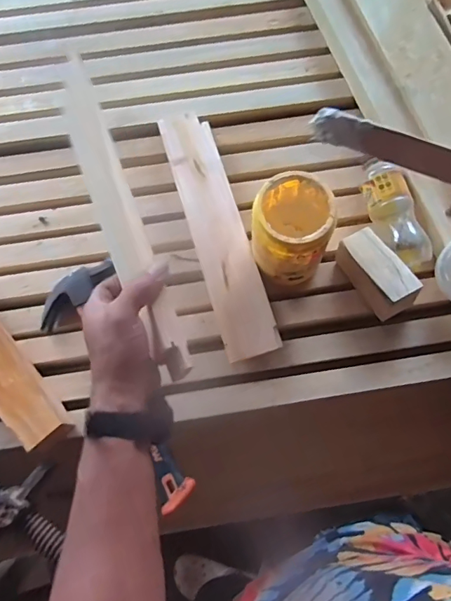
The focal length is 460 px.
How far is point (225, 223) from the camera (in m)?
0.617
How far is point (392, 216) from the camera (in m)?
0.599
